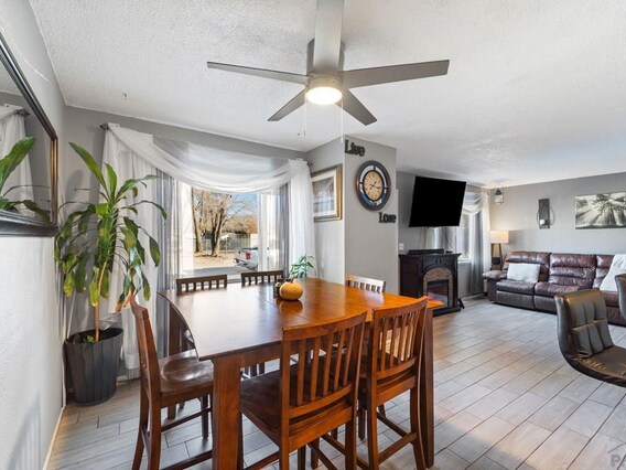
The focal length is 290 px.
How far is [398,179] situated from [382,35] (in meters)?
3.88

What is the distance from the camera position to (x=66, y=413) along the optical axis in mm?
2144

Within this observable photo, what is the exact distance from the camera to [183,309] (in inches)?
67.7

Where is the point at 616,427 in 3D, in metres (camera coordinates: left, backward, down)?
(-2.11, -2.17, 1.34)

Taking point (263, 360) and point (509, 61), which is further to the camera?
point (509, 61)

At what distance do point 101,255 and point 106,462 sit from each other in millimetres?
1383

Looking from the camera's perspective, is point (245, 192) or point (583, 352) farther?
point (245, 192)

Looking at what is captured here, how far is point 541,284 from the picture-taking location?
5.43 metres

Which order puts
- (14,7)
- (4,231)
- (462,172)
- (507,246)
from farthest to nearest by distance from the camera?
(507,246)
(462,172)
(14,7)
(4,231)

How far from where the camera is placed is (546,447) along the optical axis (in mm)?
1941

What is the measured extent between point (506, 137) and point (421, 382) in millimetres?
3169

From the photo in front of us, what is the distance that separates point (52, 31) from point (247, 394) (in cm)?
230

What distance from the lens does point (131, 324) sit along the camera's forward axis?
2612 mm

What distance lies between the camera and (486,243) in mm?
6774

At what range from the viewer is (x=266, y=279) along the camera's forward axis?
3.15 meters

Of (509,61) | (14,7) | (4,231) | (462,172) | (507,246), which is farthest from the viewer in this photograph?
(507,246)

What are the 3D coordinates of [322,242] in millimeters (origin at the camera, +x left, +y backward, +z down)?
(-110, -3824, 95)

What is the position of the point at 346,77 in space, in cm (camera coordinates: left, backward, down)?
(-18, -165, -87)

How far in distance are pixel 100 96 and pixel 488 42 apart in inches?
114

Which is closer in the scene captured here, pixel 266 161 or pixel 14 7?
pixel 14 7

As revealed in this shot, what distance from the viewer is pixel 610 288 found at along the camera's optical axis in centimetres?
483

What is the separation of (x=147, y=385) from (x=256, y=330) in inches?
26.2

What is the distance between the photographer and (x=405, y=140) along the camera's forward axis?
12.2 feet
